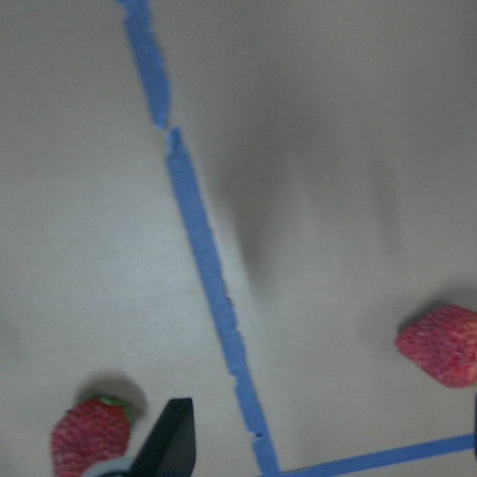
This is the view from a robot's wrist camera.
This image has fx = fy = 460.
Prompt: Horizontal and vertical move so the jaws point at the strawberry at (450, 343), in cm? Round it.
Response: Right by 5 cm, then up by 2 cm

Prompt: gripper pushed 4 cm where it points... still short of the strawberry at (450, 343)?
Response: No

